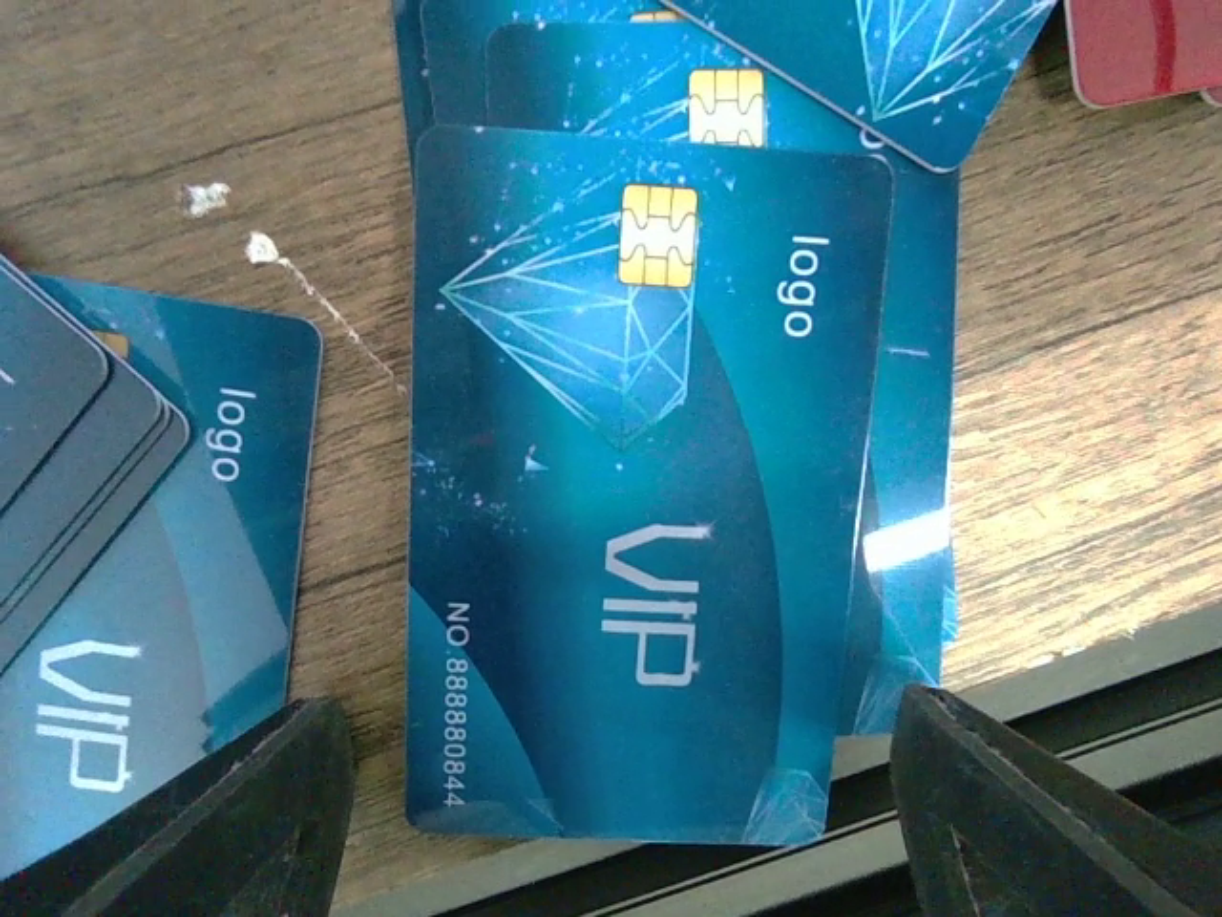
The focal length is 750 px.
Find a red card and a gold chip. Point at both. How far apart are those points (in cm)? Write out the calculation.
Red card: at (1138, 48), depth: about 8.3 cm
Gold chip: at (659, 214), depth: about 8.5 cm
Difference across the image: about 5.7 cm
Depth difference = 8.5 - 8.3 = 0.2 cm
Distance = sqrt(difference across the image^2 + depth difference^2) = sqrt(5.7^2 + 0.2^2) = 5.7 cm
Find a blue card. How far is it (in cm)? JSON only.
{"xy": [159, 660], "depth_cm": 9.4}
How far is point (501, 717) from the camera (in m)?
0.093
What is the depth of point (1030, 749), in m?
0.073
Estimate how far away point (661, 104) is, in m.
0.083
